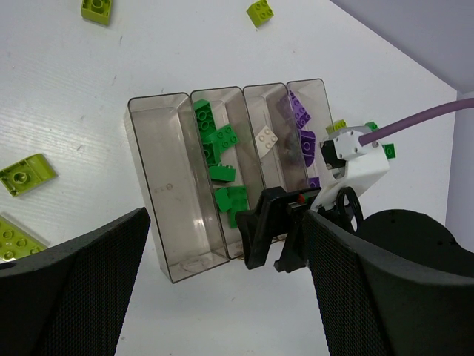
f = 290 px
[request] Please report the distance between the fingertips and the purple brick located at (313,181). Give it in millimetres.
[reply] approx. 378 mm
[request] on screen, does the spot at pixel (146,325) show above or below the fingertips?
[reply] below
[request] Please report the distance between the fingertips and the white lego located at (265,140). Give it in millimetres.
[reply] approx. 330 mm
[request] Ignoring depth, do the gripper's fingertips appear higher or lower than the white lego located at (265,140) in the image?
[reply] lower
